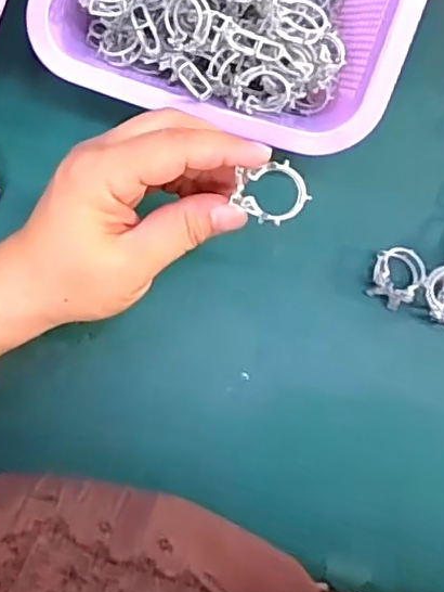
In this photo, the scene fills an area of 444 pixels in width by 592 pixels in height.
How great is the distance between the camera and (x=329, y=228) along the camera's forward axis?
15.05 inches

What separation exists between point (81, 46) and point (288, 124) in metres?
0.126

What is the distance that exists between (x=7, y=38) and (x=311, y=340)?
0.248m

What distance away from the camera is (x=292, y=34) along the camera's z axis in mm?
307

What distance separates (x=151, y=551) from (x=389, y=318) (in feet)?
0.585

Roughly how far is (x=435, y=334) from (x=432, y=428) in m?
0.048

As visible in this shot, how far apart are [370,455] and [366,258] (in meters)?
0.102

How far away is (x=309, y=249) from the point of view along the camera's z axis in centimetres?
37.7

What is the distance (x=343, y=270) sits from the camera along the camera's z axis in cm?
38.0

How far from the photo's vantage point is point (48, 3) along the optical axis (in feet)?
0.981

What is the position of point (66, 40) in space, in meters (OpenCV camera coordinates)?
(-0.086, -0.144, 0.325)

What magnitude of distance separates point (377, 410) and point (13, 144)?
24.6 centimetres

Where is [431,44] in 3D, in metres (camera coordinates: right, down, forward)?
(0.134, -0.164, 0.410)

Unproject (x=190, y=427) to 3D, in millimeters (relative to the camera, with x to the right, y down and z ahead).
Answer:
(-20, 64, 355)

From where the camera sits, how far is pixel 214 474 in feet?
1.160

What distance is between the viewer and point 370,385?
0.375 metres

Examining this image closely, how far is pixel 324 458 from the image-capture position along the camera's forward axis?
1.202 feet

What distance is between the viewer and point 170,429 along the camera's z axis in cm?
35.3
